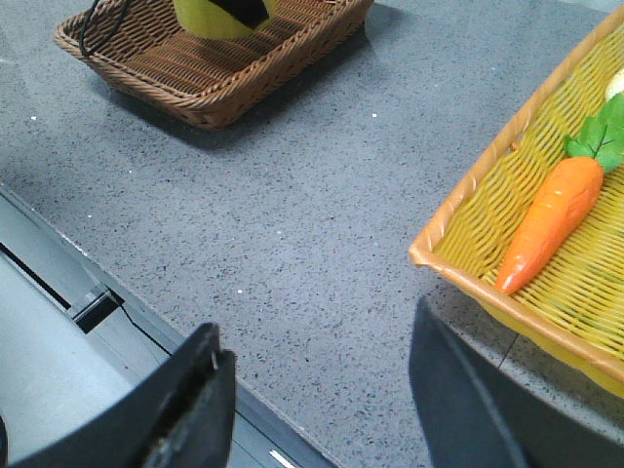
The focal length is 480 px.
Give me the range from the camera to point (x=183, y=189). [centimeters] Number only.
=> 44.0
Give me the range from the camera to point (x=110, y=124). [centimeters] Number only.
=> 51.2
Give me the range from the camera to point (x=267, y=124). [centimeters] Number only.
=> 49.6
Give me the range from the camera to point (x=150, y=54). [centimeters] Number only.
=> 58.2
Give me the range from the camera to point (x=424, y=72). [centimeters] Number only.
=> 54.3
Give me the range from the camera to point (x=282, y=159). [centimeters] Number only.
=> 45.9
